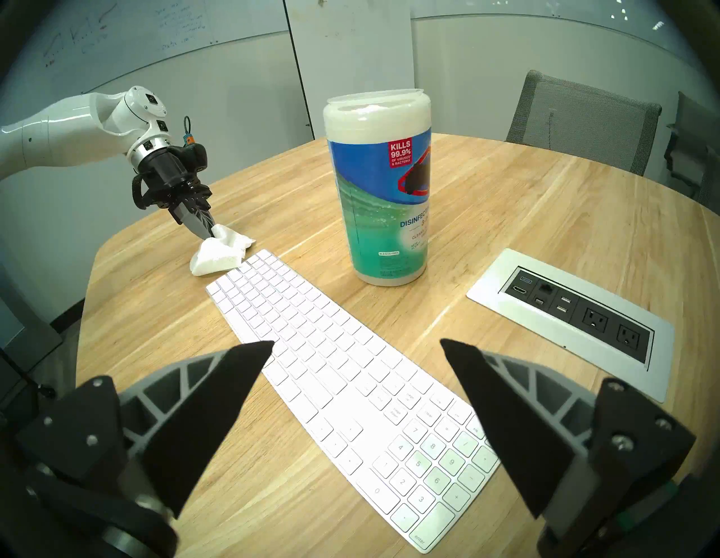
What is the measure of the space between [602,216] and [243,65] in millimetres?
2097

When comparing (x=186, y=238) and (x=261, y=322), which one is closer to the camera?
(x=261, y=322)

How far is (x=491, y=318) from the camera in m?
0.300

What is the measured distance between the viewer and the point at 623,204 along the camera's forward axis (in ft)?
1.418

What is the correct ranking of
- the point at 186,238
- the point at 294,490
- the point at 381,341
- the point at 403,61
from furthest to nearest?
1. the point at 403,61
2. the point at 186,238
3. the point at 381,341
4. the point at 294,490

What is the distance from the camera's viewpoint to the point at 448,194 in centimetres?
52.3

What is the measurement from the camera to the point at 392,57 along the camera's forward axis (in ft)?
6.739

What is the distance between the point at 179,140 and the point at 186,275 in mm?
1646

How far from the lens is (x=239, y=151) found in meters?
1.863

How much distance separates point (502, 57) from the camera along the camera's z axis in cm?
181.7

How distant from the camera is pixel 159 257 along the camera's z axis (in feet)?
1.652

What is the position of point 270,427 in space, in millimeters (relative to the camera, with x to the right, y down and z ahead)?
(-81, 147, 244)

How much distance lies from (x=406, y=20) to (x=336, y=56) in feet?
2.674

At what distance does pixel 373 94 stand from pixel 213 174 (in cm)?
192.3

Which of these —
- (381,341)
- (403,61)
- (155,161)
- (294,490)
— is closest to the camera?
(294,490)

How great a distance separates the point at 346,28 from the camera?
1.695 meters

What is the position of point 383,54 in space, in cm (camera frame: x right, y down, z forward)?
(21.9, -174.0, 198.6)

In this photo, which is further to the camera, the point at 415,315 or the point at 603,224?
the point at 603,224

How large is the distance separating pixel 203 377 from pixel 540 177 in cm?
67.7

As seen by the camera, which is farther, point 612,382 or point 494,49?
point 494,49

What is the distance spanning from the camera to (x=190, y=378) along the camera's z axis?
71 mm

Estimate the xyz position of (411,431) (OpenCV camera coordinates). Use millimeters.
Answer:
(47, 135, 221)

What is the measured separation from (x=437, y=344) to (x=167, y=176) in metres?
0.448
